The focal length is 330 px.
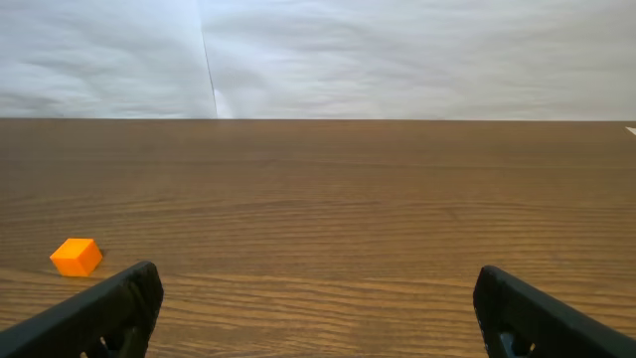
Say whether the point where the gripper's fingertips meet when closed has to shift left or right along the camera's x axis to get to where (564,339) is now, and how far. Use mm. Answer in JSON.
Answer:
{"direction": "right", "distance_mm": 50}

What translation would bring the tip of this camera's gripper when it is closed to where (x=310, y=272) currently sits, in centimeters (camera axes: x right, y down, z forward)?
(-0.6, 5.9, 22.2)

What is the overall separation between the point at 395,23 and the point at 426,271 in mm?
413

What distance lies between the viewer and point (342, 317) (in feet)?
0.913

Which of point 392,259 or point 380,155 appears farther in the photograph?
point 380,155

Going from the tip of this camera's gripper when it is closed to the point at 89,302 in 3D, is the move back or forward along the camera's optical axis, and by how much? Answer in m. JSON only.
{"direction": "back", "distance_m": 0.026}

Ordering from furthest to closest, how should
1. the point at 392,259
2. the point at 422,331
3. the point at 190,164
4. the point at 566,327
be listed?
the point at 190,164, the point at 392,259, the point at 422,331, the point at 566,327

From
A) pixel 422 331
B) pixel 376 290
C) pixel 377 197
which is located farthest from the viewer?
pixel 377 197

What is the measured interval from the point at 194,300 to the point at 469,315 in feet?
0.797

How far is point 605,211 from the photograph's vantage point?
1.285 ft

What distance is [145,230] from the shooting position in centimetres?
37.7

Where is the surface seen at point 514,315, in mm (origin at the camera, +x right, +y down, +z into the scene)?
(49, 33, 79)

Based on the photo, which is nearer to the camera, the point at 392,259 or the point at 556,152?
the point at 392,259

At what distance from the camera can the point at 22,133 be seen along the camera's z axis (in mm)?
600

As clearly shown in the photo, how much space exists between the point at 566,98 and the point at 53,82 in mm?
970

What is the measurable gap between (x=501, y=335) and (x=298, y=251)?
271 millimetres

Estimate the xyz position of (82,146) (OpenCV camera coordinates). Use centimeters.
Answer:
(-40.1, -6.1, 55.5)

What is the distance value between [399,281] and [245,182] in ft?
0.818

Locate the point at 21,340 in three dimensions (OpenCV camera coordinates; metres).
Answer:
(-0.054, 0.029, 0.060)

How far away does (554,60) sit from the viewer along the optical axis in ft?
1.826

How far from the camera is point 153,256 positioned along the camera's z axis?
343 mm

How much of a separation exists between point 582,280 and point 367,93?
425mm

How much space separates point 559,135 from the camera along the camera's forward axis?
566 millimetres

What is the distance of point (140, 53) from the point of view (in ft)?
1.915

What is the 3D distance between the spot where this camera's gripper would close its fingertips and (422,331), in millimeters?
210

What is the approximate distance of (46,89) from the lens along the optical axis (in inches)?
24.91

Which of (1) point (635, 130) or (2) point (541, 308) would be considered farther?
(1) point (635, 130)
